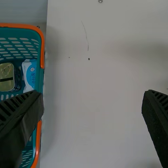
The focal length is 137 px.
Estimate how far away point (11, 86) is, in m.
0.461
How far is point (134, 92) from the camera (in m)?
0.397
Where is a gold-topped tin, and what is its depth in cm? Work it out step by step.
Pixel: (6, 75)
Edges: (7, 62), (9, 91)
Size in the image = √((9 - 7)² + (91 - 62)²) = 29 px
Physical size ≈ 10.2 cm
Distance = focal length · physical size / size in the image = 137 · 10.2 / 29 = 48.2 cm
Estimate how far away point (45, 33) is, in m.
0.471
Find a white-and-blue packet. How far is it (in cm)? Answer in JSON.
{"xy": [29, 73], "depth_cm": 47.3}
